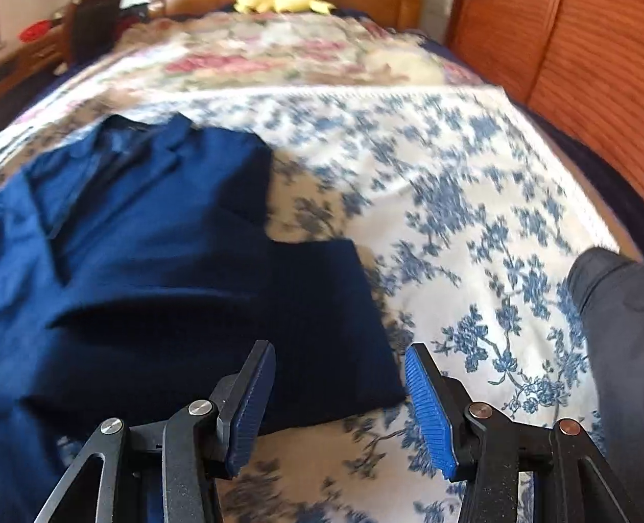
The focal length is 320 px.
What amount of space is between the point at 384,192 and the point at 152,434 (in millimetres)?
286

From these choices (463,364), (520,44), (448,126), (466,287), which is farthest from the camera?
(520,44)

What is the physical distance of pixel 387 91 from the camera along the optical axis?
1.578 feet

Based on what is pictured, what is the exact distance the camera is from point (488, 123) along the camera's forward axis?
0.39 meters

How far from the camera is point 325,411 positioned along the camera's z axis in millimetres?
166

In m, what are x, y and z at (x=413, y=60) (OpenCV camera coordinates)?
(0.205, -0.466, 0.592)

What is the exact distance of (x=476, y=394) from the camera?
173mm

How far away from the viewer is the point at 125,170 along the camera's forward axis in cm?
30.7

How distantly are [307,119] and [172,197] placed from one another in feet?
0.76

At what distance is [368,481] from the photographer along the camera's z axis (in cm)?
14.0

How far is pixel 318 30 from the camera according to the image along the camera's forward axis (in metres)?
0.99

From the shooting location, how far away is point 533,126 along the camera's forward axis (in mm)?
385

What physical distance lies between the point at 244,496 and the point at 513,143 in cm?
47.6

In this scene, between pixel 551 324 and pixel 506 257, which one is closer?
pixel 551 324

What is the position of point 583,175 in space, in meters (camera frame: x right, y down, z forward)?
(0.364, -0.123, 0.312)

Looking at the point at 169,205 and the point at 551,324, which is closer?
the point at 551,324

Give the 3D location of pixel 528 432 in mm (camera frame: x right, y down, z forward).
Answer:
(55, 47, 62)

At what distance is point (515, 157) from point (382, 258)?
0.25 meters

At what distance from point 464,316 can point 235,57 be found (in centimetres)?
89.0

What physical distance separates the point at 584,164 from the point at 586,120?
23.7 centimetres

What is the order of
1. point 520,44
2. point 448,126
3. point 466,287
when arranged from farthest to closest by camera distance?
point 520,44 > point 448,126 > point 466,287

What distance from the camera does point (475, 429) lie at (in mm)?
65

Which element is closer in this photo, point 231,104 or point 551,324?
point 551,324
